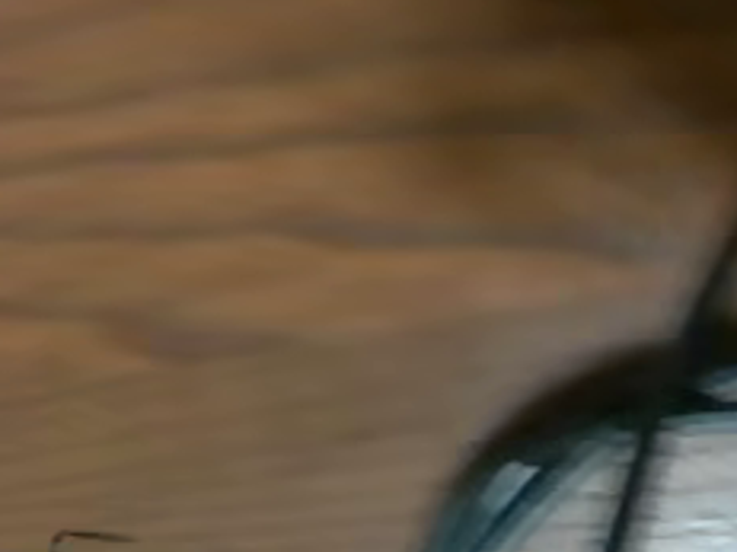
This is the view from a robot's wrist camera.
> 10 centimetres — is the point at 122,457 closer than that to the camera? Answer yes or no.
No.
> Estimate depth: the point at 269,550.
Approx. 19.2 centimetres.
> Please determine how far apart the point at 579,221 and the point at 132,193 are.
Approx. 8.4 centimetres.
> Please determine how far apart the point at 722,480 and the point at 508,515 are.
Approx. 3.6 centimetres.
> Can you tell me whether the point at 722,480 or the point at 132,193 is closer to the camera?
The point at 722,480.
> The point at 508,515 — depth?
Approx. 16.8 centimetres.
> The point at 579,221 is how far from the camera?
Approx. 15.7 centimetres.
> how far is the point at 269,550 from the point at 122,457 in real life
Approx. 3.5 centimetres.
